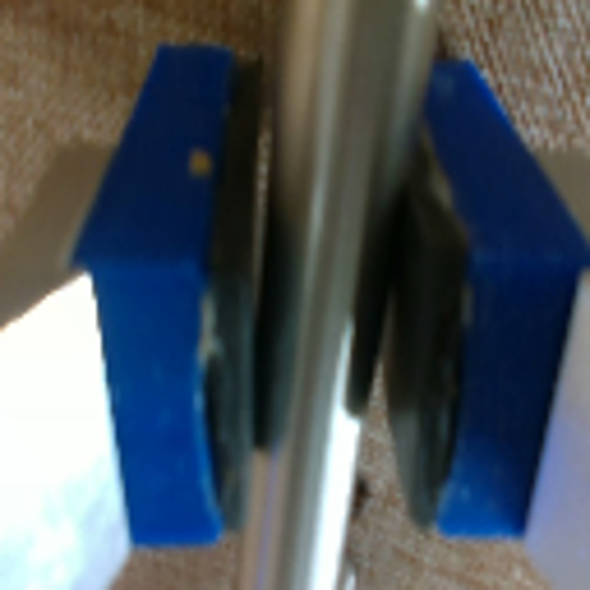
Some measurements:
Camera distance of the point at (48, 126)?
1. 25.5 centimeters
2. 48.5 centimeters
1.
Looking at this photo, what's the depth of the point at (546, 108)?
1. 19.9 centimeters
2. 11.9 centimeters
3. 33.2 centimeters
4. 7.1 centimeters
1.
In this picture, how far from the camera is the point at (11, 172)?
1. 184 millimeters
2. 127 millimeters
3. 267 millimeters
3.
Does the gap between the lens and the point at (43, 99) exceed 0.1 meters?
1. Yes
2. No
1.
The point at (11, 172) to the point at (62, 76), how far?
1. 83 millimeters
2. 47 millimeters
2.
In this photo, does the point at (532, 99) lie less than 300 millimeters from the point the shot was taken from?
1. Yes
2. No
1.
